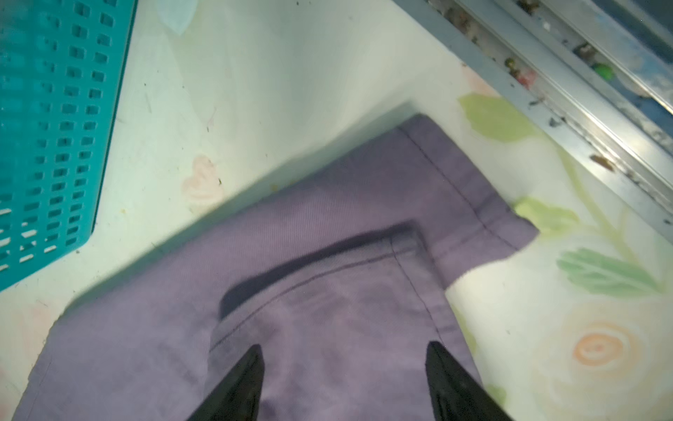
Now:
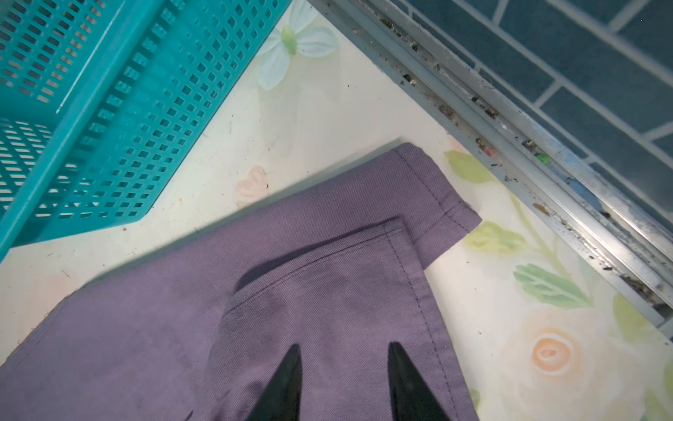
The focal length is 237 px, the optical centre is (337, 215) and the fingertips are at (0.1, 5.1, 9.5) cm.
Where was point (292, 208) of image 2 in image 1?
[265, 219]
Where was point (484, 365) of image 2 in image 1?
[511, 364]
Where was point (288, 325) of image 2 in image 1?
[286, 348]
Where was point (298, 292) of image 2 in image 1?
[291, 316]
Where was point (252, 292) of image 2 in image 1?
[236, 321]
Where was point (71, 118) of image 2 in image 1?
out of view
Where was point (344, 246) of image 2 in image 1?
[340, 265]
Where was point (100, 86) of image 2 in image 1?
out of view
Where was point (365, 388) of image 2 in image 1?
[378, 401]
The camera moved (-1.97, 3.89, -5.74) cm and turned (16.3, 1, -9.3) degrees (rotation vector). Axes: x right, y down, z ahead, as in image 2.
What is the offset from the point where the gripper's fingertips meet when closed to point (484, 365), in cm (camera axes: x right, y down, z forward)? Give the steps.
In image 1: (511, 364)
Lens distortion: small
Corrected for the turn = (511, 364) rotated by (-16.3, -1, 9.3) degrees = (515, 517)
Disparity in y = 517 - 365 = 152 px
Pixels from centre = 517 - 215 = 302 px
Depth = (focal length * move down - pixels from centre * move ahead) / disparity = (237 * 3.89 - 302 * (-5.74)) / 152 = (921.93 - (-1733.48)) / 152 = 2655.41 / 152 = 17.5 cm
Right of the camera: about 10.9 cm
Down from the camera: about 10.4 cm
Offset = (right, down, depth) - fingertips = (10.9, 10.4, 17.5) - (0.1, 5.1, 9.5) = (10.8, 5.3, 8.0) cm
If I closed now, would that point be between the fingertips? no
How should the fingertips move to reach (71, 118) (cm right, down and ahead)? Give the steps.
In image 1: out of view, so can't triangulate
Estimated depth: about 14.4 cm
Right of the camera: about -16.3 cm
Down from the camera: about -5.5 cm
Offset = (right, down, depth) - fingertips = (-16.3, -5.5, 14.4) - (0.1, 5.1, 9.5) = (-16.4, -10.6, 4.9) cm
If I closed now, would that point be between the fingertips? no
